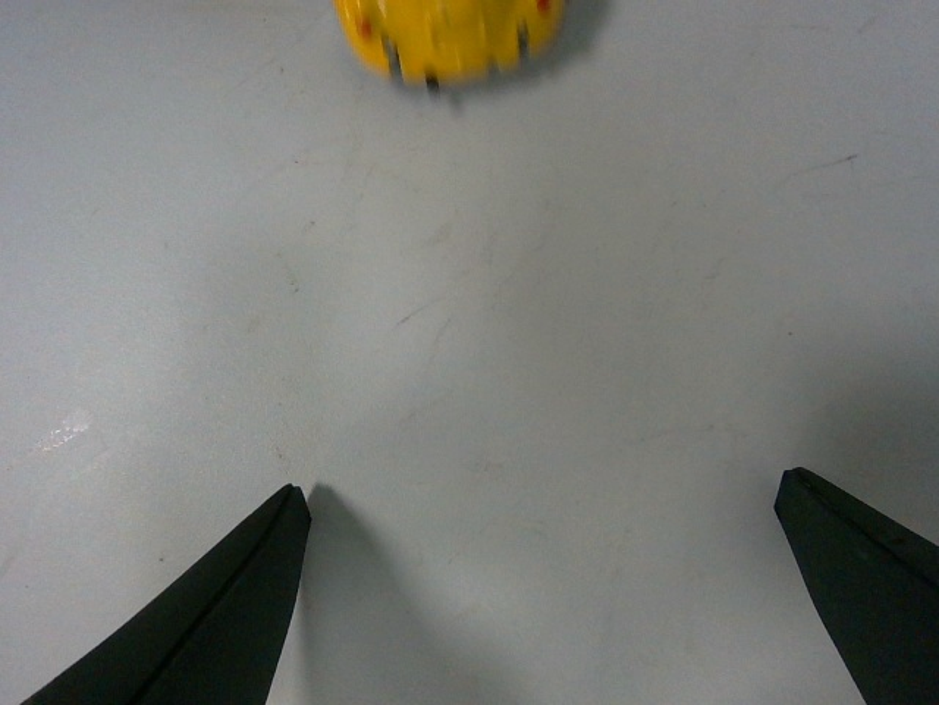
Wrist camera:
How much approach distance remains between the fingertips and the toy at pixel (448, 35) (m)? ~0.047 m
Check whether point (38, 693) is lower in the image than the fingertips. Yes
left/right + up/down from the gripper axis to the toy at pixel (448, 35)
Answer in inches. Left 0.5 in; up 2.7 in
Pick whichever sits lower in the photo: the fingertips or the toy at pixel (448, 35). The fingertips
